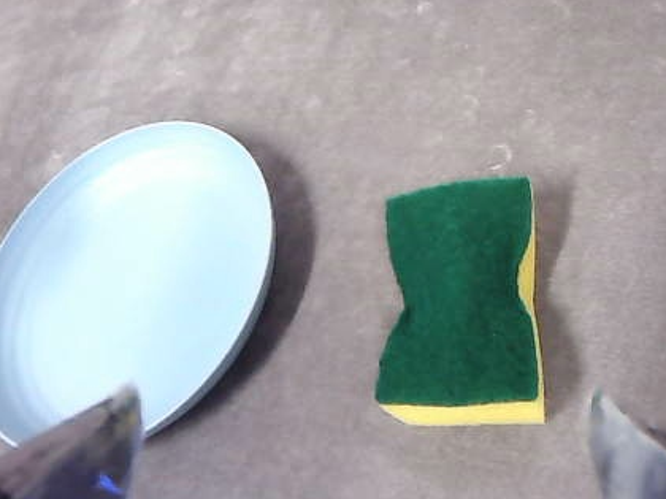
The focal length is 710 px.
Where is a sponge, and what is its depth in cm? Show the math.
Position in the image: (463, 298)
Endpoints: (454, 182), (460, 425)
Apparent size = √((460 − 454)² + (425 − 182)²) = 243 px
Physical size ≈ 10.4 cm
Distance = focal length × physical size / apparent size = 710 × 10.4 / 243 = 30.4 cm
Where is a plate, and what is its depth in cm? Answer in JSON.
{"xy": [124, 274], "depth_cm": 41.9}
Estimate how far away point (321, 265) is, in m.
0.369
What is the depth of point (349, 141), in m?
0.398
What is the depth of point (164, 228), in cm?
42.2
